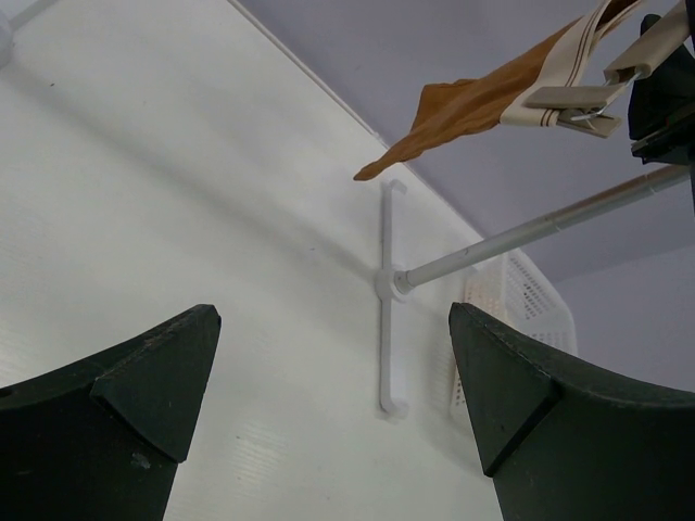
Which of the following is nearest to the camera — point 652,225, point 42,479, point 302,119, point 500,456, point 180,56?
point 42,479

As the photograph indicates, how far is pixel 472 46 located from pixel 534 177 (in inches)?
10.98

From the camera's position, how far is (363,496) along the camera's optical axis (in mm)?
485

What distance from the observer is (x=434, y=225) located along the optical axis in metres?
0.78

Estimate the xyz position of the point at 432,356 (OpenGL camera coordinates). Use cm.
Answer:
(12.7, -13.9, -65.6)

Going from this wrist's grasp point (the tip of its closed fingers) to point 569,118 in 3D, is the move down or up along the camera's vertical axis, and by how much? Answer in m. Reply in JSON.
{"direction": "up", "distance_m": 0.110}

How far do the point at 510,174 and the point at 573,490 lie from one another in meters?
0.78

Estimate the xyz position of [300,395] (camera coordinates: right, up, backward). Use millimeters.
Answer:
(-56, -143, -469)

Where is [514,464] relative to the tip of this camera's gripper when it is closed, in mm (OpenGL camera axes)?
(43, -29, 53)

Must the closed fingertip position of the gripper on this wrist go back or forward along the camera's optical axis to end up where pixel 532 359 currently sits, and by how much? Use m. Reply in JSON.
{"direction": "back", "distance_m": 0.058}

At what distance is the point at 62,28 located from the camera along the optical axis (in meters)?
0.41

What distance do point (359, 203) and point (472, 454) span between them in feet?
1.39

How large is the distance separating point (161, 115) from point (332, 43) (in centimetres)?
31.6

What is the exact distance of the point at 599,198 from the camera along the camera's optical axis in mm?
401

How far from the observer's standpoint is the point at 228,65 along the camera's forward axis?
0.54 m

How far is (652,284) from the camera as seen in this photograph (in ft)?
2.68

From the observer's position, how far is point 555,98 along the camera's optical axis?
0.27 meters

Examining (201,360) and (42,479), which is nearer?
(42,479)

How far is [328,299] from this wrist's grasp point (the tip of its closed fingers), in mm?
394

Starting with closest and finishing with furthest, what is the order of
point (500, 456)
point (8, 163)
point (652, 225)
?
point (500, 456) < point (8, 163) < point (652, 225)

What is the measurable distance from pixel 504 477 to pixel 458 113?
0.32 m

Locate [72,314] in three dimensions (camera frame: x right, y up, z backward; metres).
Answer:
(-0.225, -0.039, -0.341)

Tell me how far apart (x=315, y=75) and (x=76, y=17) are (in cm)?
33.4

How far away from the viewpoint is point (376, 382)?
1.816 ft

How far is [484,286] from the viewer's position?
726mm

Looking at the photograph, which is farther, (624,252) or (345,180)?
(624,252)

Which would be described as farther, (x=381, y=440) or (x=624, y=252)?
(x=624, y=252)
